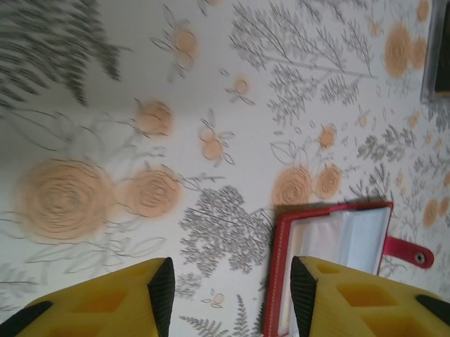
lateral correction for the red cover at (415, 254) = right
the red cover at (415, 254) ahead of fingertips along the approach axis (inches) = 5.4
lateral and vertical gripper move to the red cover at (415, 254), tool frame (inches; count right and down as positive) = [7.3, 4.8]
